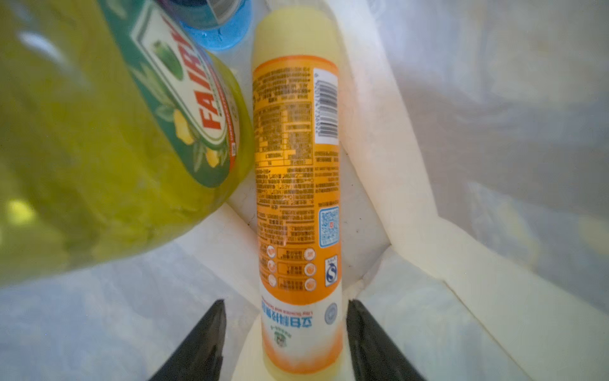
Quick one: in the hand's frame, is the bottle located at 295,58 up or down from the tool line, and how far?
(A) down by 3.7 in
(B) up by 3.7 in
B
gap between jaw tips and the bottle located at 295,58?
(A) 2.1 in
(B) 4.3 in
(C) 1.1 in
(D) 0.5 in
B
